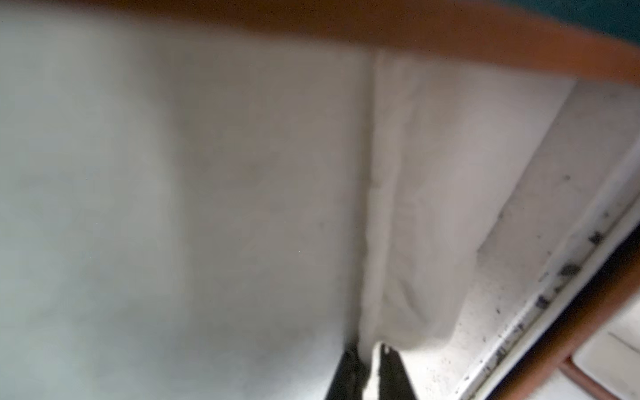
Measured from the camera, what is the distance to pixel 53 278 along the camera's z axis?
1.94 inches

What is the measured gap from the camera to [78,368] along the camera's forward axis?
0.058 meters

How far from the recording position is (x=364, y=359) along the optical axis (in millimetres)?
90

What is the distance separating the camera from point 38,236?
0.150 feet

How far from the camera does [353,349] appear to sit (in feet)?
0.306

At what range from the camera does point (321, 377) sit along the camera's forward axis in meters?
0.098

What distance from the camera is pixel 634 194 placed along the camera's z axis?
0.201 ft
